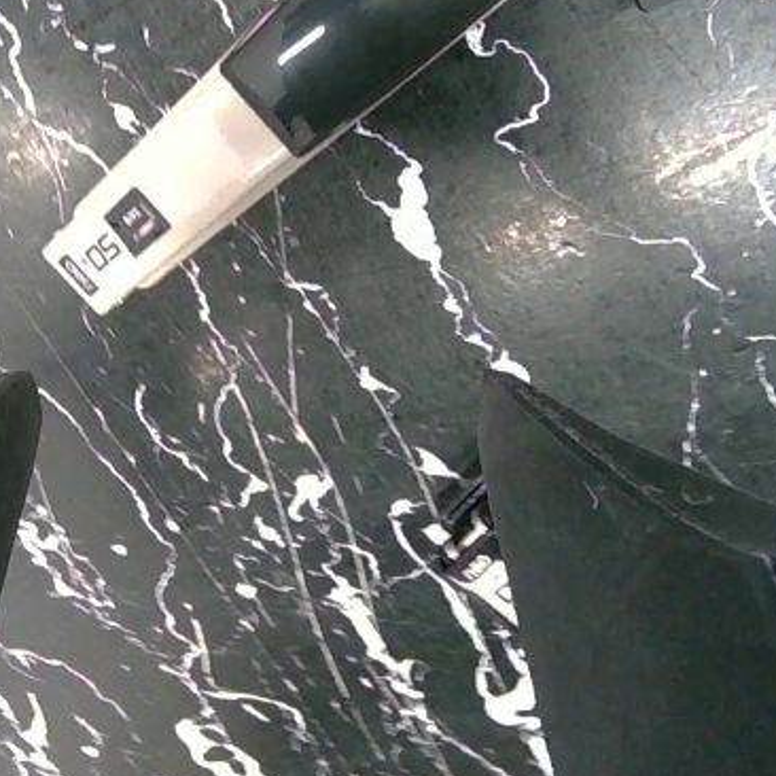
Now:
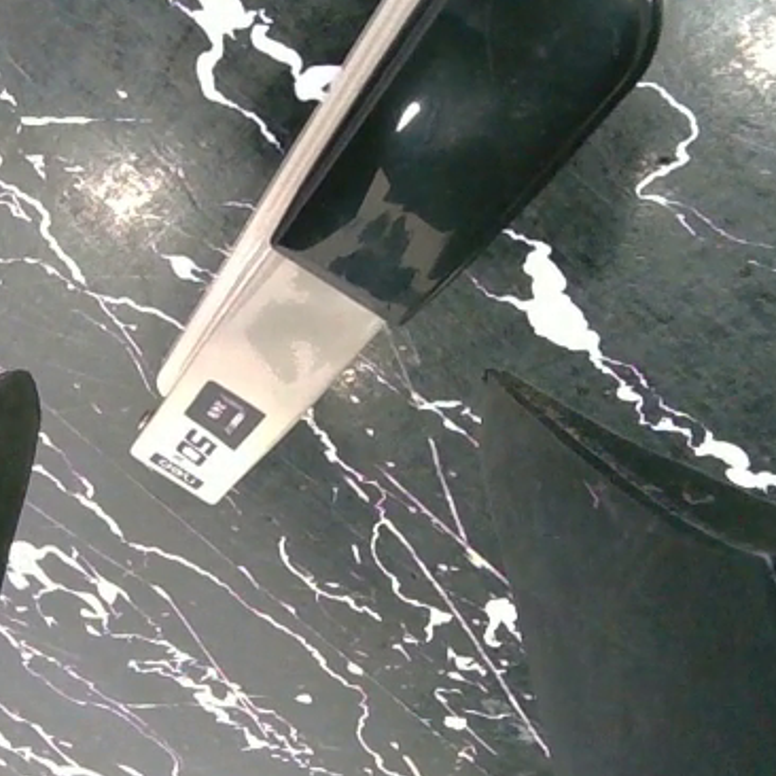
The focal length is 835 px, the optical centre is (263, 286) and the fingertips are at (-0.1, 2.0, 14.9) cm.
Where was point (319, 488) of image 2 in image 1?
[185, 345]
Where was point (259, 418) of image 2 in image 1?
[165, 229]
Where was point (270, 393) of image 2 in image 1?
[180, 208]
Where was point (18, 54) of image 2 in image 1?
out of view
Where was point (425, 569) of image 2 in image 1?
[256, 437]
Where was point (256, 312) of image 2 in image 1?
[191, 132]
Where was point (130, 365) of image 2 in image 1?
[52, 197]
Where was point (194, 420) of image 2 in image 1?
[109, 224]
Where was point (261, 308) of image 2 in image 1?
[197, 130]
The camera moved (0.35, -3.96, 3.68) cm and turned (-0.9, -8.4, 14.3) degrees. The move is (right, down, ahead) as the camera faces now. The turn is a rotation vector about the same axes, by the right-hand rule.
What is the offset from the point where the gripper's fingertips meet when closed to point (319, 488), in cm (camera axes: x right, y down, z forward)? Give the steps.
Same point in image 1: (185, 345)
Lens distortion: small
With the camera's turn undone = (185, 345) rotated by (0.9, 8.4, -14.3) degrees = (322, 334)
Shift in y = 334 - 488 = -154 px
Pixels from centre = 334 - 286 = 48 px
Depth = (focal length * move down - pixels from centre * move ahead) / shift = (835 * (-3.96) - 48 * 3.68) / (-154) = (-3306.6 - 176.64) / (-154) = -3483.24 / (-154) = 22.6 cm
Right of the camera = (x - centre x) * depth / focal length = (319 - 263) * 22.6 / 835 = 1.5 cm
Down from the camera = (y - centre y) * depth / focal length = (488 - 286) * 22.6 / 835 = 5.5 cm
Offset = (right, down, depth) - fingertips = (1.5, 5.5, 22.6) - (-0.1, 2.0, 14.9) = (1.6, 3.5, 7.7) cm
Between the fingers? no
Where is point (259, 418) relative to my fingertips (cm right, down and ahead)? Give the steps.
Same point in image 1: (165, 229)
Lens distortion: small
With the camera's turn undone = (165, 229) rotated by (0.9, 8.4, -14.3) degrees = (274, 227)
Shift in y = 227 - 418 = -191 px
Pixels from centre = 227 - 286 = -59 px
Depth = (focal length * move down - pixels from centre * move ahead) / shift = (835 * (-3.96) - (-59) * 3.68) / (-191) = (-3306.6 - (-217.12)) / (-191) = -3089.48 / (-191) = 16.2 cm
Right of the camera = (x - centre x) * depth / focal length = (259 - 263) * 16.2 / 835 = -0.1 cm
Down from the camera = (y - centre y) * depth / focal length = (418 - 286) * 16.2 / 835 = 2.6 cm
Offset = (right, down, depth) - fingertips = (-0.1, 2.6, 16.2) - (-0.1, 2.0, 14.9) = (0.0, 0.6, 1.3) cm
Between the fingers? maybe
